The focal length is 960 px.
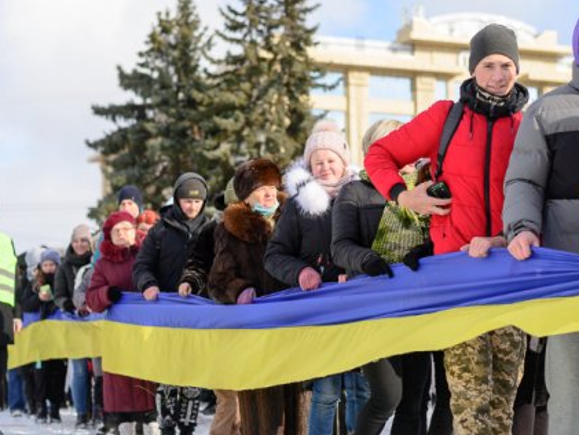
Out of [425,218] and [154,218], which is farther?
[154,218]

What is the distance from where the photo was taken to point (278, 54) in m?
38.4

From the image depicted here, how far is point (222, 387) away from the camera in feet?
21.5

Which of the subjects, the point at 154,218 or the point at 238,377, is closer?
the point at 238,377

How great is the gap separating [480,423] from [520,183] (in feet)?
3.60

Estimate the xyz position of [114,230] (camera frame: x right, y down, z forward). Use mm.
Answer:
(-1538, 116, 8567)

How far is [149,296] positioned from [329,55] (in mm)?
48729

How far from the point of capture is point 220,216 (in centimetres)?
728

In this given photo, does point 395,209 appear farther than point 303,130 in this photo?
No

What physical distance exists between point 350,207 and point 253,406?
65.4 inches

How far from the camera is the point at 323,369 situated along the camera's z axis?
18.1 ft

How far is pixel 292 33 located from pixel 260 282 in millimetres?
33317

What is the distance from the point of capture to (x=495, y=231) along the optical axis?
15.2ft

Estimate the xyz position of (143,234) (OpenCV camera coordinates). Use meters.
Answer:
(-1.40, 0.17, 9.32)

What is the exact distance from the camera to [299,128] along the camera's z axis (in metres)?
38.5

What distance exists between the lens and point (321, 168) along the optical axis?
6131mm

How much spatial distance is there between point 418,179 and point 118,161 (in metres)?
34.9

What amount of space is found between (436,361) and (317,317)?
0.76 metres

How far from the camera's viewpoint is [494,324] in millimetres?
4262

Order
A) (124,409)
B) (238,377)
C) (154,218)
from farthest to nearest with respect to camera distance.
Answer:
(154,218) > (124,409) > (238,377)

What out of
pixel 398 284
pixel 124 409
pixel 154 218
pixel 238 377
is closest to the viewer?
pixel 398 284

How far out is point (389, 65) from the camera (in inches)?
2262

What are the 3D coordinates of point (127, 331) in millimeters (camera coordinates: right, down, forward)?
(-1365, 956, 8164)
